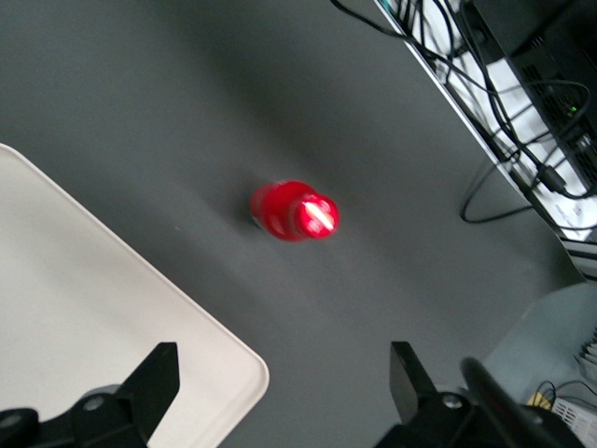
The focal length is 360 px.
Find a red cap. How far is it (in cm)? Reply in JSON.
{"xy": [318, 217], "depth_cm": 22.2}
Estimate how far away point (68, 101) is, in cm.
33.8
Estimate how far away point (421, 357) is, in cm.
46.7
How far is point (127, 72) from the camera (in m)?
0.350
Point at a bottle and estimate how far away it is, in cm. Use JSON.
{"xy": [289, 209], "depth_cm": 24.8}
